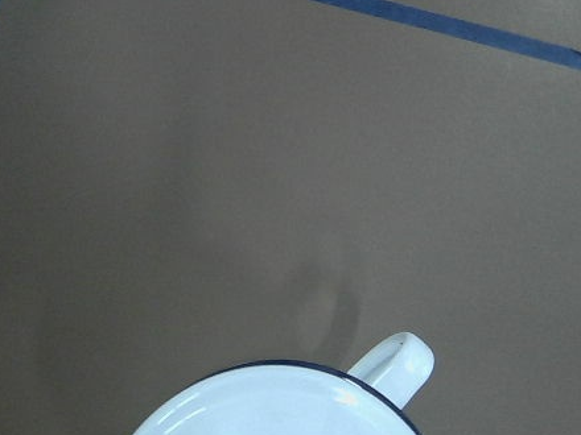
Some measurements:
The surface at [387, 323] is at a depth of 30 centimeters.
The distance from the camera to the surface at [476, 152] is 31 centimeters.
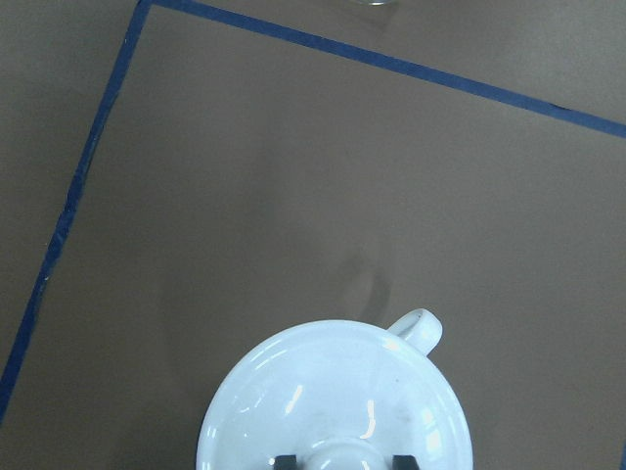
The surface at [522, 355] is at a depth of 30 centimeters.
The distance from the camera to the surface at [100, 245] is 30 centimeters.
